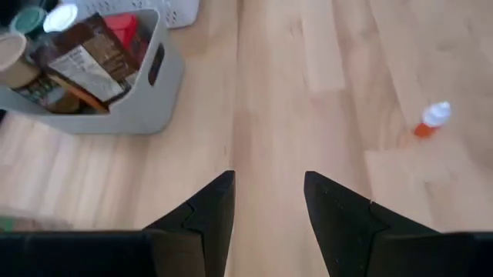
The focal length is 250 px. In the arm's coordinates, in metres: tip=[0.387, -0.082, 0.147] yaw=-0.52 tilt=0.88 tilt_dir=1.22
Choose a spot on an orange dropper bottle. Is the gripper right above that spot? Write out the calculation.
Orange dropper bottle: pixel (430, 124)
Where the gripper would land: (292, 237)
Offset right in the image: about 0.137 m
Offset up in the image: about 0.090 m
Image right, in the arm's axes = (cos(yaw), sin(yaw)) = (cos(-0.52), sin(-0.52)) = (0.868, -0.497)
Image up, in the arm's axes = (-sin(yaw), cos(yaw)) = (0.497, 0.868)
Move = offset right * image right + offset up * image up = 0.137 * (0.868, -0.497) + 0.090 * (0.497, 0.868) = (0.164, 0.010) m
Target = tip + move = (0.387, -0.082) + (0.164, 0.010) = (0.551, -0.072) m
Length of the move = sqrt(0.164^2 + 0.010^2) = 0.164 m
Lined up (within 0.02 m)? 0.164 >= 0.02, so no
